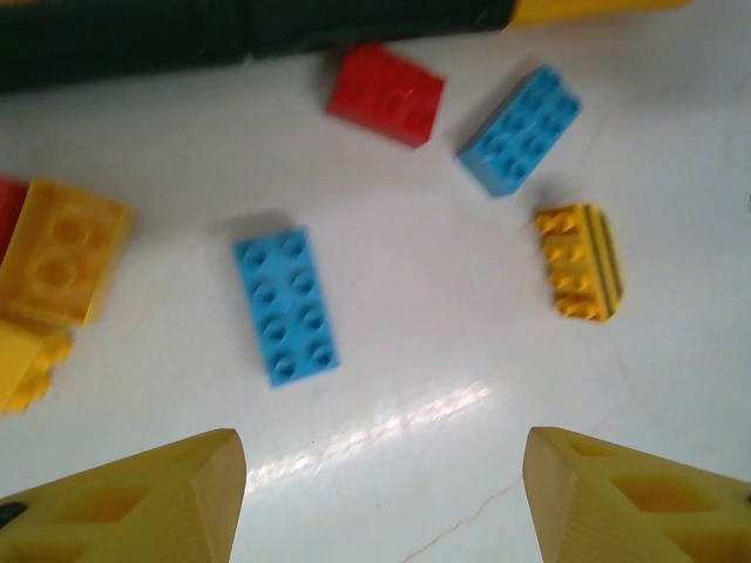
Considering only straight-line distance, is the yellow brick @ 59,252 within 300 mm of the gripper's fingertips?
Yes.
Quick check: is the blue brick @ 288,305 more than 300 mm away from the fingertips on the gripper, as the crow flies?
No.
